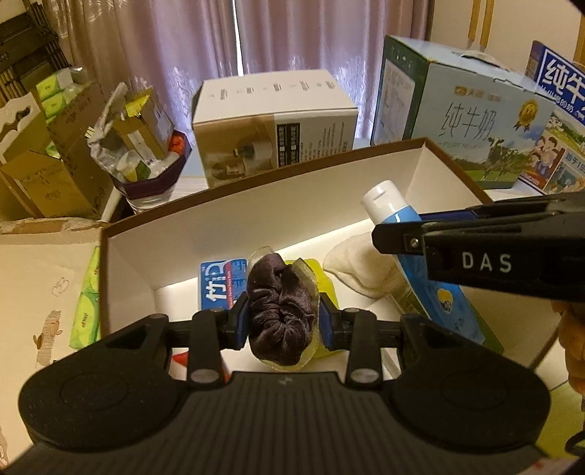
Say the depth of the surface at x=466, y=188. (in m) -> 0.231 m.
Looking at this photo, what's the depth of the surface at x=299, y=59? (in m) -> 1.055 m.
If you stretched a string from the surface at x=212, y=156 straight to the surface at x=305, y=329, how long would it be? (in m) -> 0.227 m.
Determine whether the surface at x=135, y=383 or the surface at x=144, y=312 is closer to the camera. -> The surface at x=135, y=383.
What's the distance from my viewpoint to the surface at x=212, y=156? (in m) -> 0.291 m.
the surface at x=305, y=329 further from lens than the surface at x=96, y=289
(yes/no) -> No.
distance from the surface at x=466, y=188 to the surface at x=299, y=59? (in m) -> 1.112 m.
